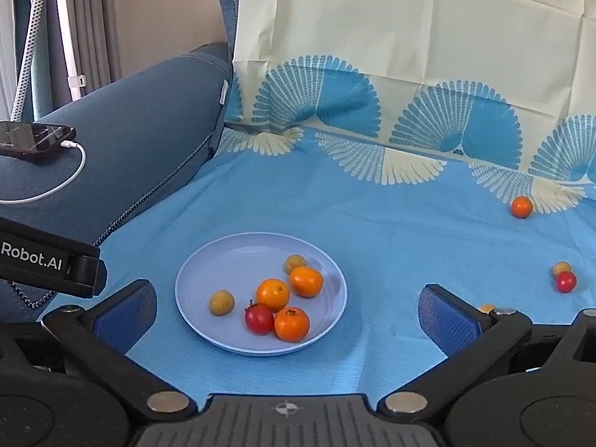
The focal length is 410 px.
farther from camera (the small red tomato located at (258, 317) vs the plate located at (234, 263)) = plate
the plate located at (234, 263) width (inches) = 8
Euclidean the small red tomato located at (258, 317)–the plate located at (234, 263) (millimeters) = 108
